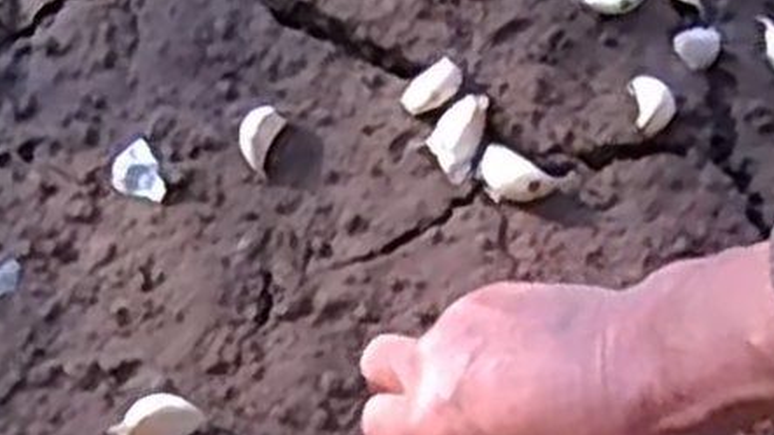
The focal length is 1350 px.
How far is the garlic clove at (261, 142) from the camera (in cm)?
57.7
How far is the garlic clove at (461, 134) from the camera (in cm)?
57.0
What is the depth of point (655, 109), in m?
0.57
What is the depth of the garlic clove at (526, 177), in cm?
56.4
